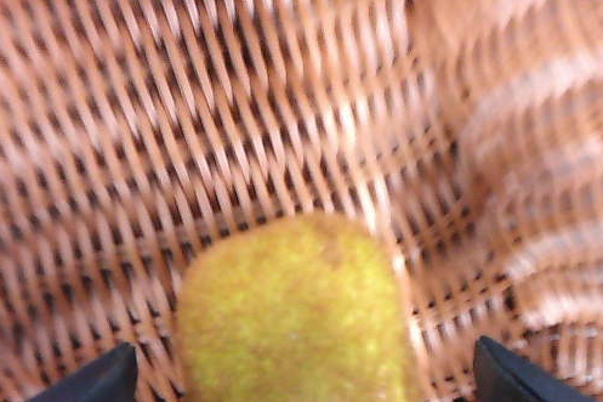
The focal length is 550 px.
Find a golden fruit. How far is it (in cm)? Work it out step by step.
Position in the image: (299, 368)
Edge pixels: (183, 375), (415, 358)
Apparent size = sqrt((415 - 183)^2 + (375 - 358)^2) = 233 px
Physical size: about 4.9 cm
Distance from the camera = focal length * physical size / apparent size = 550 * 4.9 / 233 = 11.6 cm
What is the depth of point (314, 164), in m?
0.156
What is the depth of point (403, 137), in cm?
15.9
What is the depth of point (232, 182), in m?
0.154
